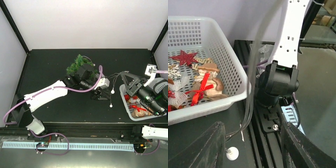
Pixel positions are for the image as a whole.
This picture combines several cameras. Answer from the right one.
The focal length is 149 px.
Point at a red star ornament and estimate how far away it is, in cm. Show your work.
Location: (183, 57)
Opposite edges: (171, 56), (197, 60)
Size in the image = sqrt((197 - 171)^2 + (60 - 56)^2) = 26 px
True size ≈ 8.4 cm
Depth = focal length * true size / size in the image = 149 * 8.4 / 26 = 48.1 cm
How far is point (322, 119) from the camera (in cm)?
45.6
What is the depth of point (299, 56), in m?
0.664
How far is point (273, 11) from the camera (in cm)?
56.7
